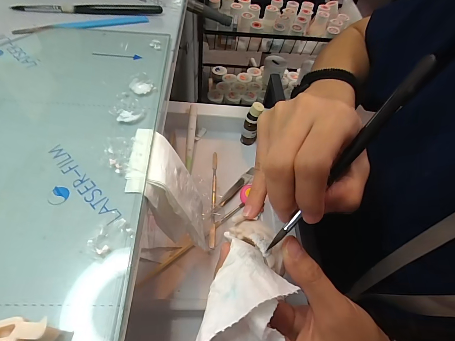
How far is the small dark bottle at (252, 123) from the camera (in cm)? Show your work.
Edges: (258, 101), (245, 145)
Actual span across the view ≈ 7.2 cm
Span in the image = sqrt((258 - 245)^2 + (145 - 101)^2) = 46 px
Focal length ≈ 270 px
Distance from the camera = focal length * actual span / span in the image = 270 * 7.2 / 46 = 42.3 cm
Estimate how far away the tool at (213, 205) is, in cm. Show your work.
Edges: (214, 152), (212, 249)
Actual span across the view ≈ 13.8 cm
Span in the image = sqrt((214 - 212)^2 + (249 - 152)^2) = 97 px
Distance from the camera = focal length * actual span / span in the image = 270 * 13.8 / 97 = 38.4 cm
